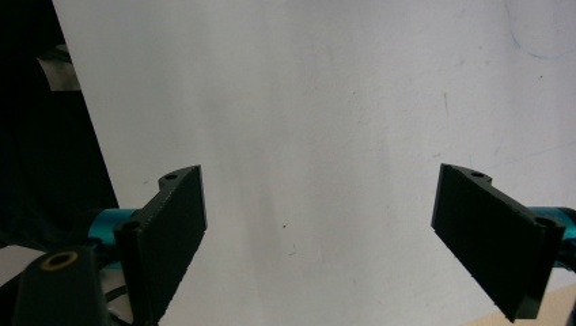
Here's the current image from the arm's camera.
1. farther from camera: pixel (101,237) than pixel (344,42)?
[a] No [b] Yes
[a]
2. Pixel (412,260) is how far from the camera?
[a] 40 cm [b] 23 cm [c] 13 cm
[b]
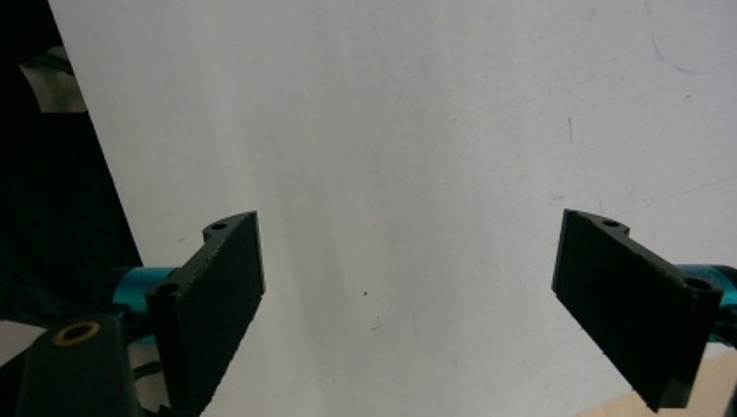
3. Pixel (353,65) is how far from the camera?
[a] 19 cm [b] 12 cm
[a]
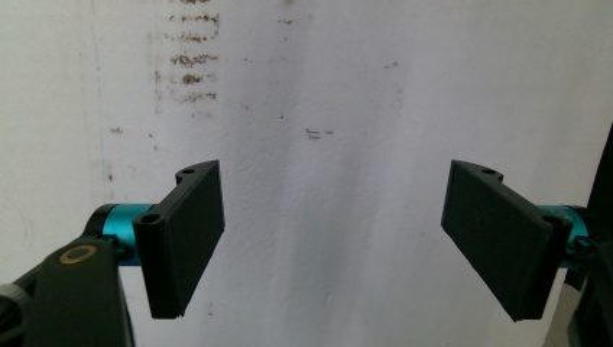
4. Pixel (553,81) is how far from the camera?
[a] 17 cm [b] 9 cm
[a]
